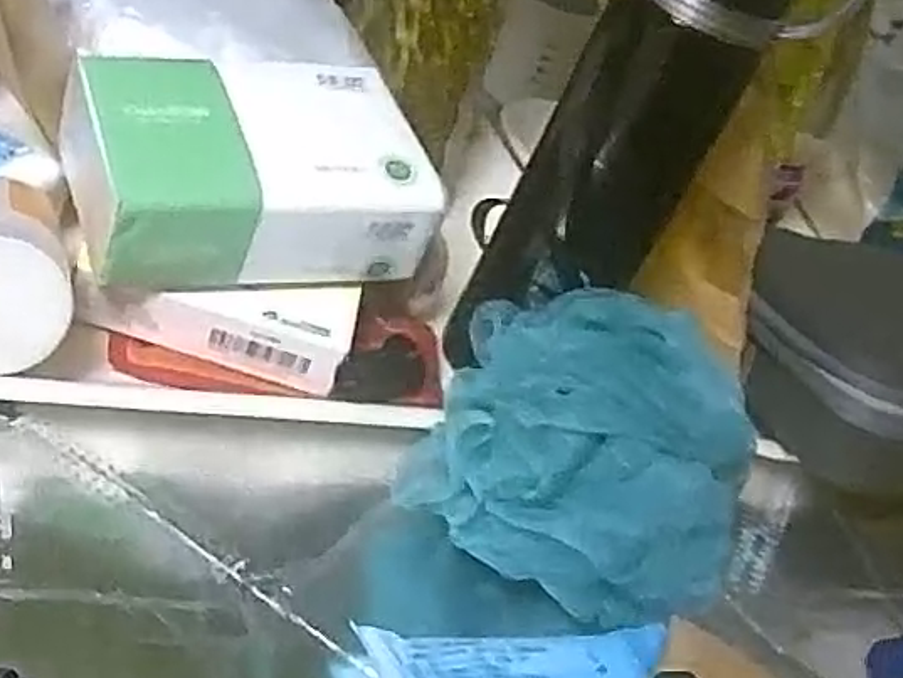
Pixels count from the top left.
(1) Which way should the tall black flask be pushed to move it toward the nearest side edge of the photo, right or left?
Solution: right
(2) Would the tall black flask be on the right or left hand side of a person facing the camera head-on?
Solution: left
